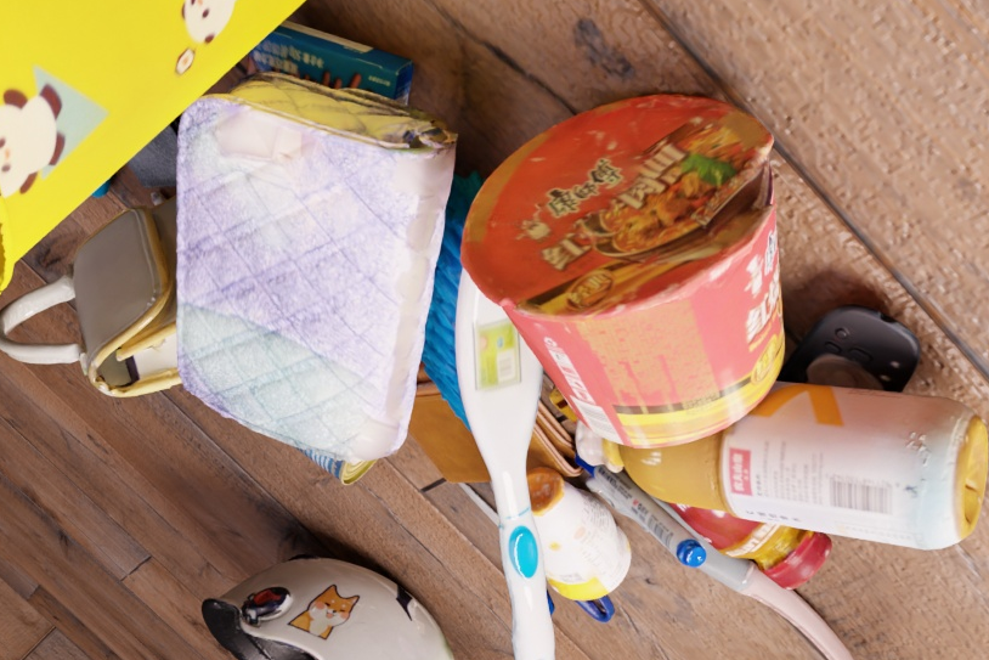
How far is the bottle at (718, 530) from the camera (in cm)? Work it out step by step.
Edges: (538, 415), (819, 568)
Physical size ≈ 18.0 cm
Size in pixels = √((819 − 538)² + (568 − 415)²) = 320 px
Focal length ≈ 1110 px
Distance = focal length × physical size / size in pixels = 1110 × 18.0 / 320 = 62.4 cm
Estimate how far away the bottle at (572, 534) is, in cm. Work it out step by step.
Edges: (550, 469), (578, 601)
Physical size ≈ 8.9 cm
Size in pixels = √((578 − 550)² + (601 − 469)²) = 135 px
Distance = focal length × physical size / size in pixels = 1110 × 8.9 / 135 = 73.2 cm
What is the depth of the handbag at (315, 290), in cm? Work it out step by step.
Edges: (315, 84), (315, 453)
Physical size ≈ 19.6 cm
Size in pixels = 453 − 84 = 369 px
Distance = focal length × physical size / size in pixels = 1110 × 19.6 / 369 = 59.0 cm
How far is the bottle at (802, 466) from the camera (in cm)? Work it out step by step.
Edges: (618, 448), (984, 492)
Physical size ≈ 17.6 cm
Size in pixels = √((984 − 618)² + (492 − 448)²) = 369 px
Distance = focal length × physical size / size in pixels = 1110 × 17.6 / 369 = 52.9 cm
